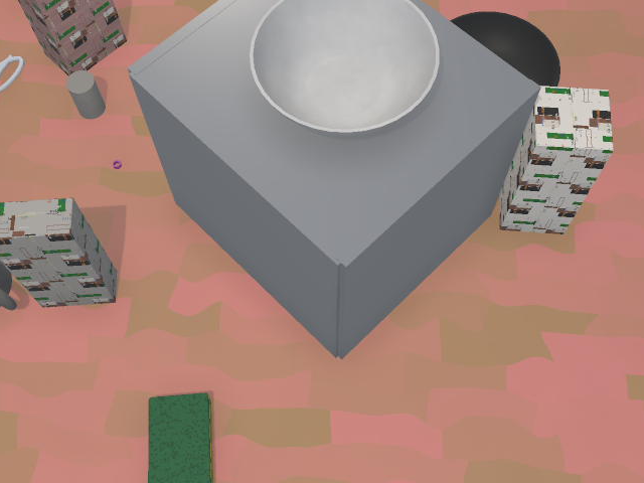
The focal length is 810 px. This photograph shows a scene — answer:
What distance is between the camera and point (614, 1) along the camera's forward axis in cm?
110.6

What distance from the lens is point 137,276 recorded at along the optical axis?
939 mm

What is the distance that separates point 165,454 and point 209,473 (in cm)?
5.0

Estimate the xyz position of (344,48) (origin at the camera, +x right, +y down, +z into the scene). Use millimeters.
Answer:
(21, -179, 753)

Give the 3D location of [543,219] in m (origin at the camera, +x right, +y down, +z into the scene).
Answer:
(0.252, -0.025, 0.927)

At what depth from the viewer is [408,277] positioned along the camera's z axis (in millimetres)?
861

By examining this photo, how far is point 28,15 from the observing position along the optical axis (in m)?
1.00

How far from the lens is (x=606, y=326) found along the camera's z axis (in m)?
0.91

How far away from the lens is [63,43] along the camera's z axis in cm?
100.0

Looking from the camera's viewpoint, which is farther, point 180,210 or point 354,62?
point 180,210

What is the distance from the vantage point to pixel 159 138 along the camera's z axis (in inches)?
32.46

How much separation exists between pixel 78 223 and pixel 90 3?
33.8cm

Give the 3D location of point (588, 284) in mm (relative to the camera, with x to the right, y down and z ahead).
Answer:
(303, 49, 930)

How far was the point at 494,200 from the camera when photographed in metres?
0.93

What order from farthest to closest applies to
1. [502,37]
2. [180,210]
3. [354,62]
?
[502,37] > [180,210] > [354,62]

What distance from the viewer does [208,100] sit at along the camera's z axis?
737 millimetres

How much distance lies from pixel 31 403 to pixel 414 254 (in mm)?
442

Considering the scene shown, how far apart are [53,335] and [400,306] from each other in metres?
0.39

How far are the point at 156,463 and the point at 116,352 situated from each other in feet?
0.46

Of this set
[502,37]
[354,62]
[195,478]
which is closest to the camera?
[354,62]

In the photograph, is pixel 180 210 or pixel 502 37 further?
pixel 502 37

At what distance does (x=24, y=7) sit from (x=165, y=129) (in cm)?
34.0
